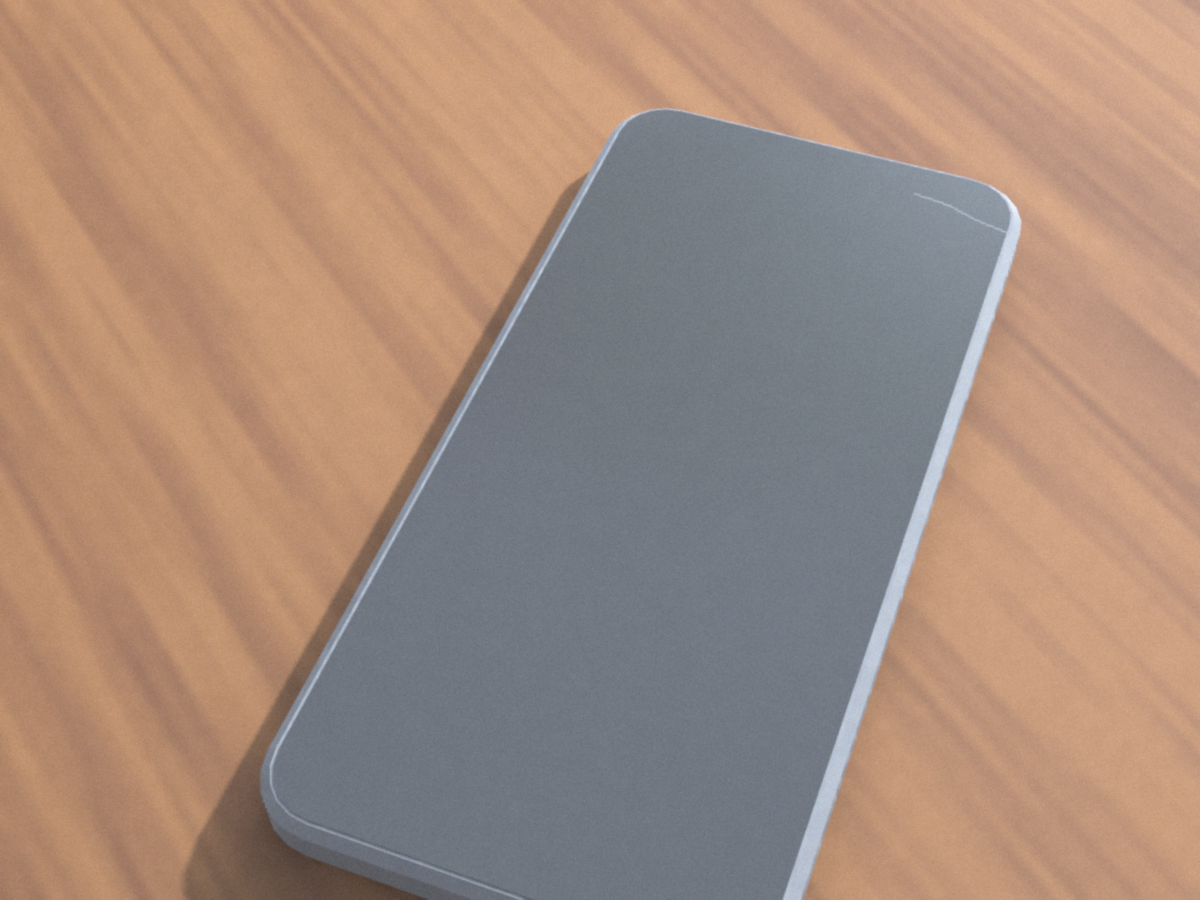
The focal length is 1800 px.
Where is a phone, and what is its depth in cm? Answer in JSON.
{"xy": [657, 534], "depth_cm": 26.3}
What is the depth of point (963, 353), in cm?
28.4
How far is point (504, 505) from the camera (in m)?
0.266
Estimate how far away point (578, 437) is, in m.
0.274
